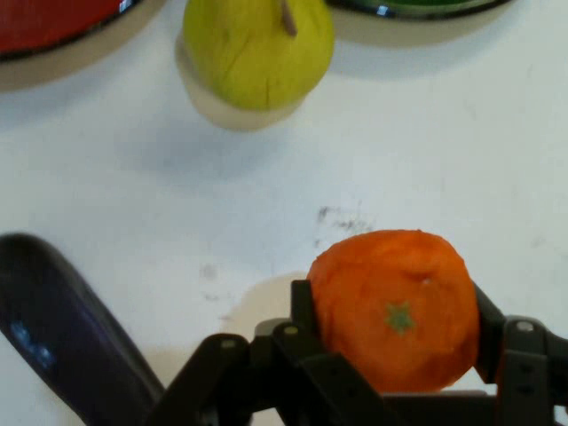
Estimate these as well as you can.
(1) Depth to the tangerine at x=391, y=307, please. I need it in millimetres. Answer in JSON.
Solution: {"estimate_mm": 150}
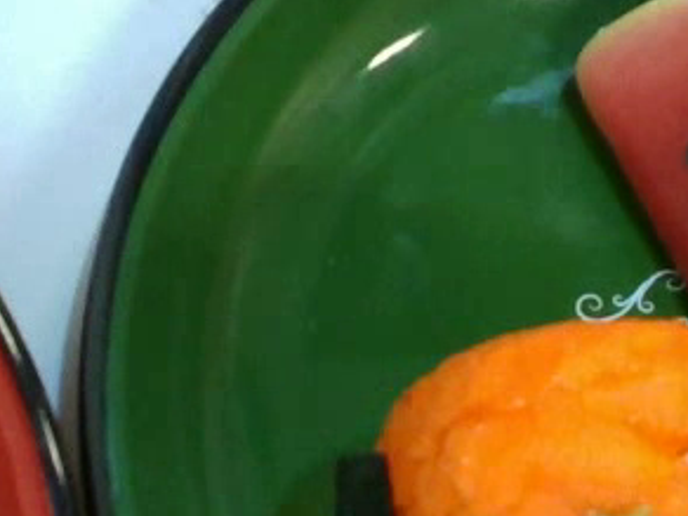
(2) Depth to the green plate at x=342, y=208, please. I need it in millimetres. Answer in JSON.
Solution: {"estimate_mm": 265}
